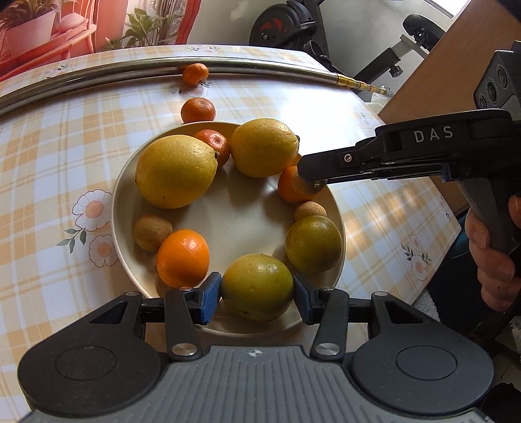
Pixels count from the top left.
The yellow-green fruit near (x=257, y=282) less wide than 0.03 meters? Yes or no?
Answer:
No.
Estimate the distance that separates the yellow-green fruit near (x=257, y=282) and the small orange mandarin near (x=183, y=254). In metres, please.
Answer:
About 0.050 meters apart.
